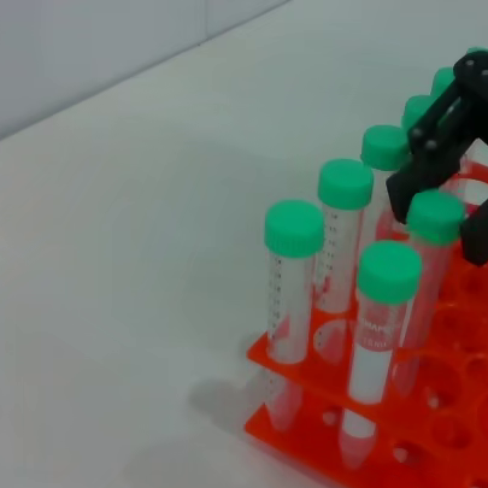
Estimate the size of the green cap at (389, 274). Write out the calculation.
Physical size ≈ 2.1 cm
Edges: (389, 241), (389, 304)
Size in the image = 304 − 241 = 63 px
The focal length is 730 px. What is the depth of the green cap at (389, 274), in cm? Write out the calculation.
Distance from the camera = focal length × physical size ÷ size in the image = 730 × 2.1 ÷ 63 = 24.3 cm
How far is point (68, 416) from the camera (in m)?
0.309
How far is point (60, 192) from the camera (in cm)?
42.5
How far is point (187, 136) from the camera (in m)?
0.491
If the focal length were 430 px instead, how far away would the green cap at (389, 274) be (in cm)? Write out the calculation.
Distance from the camera = focal length × physical size ÷ size in the image = 430 × 2.1 ÷ 63 = 14.3 cm
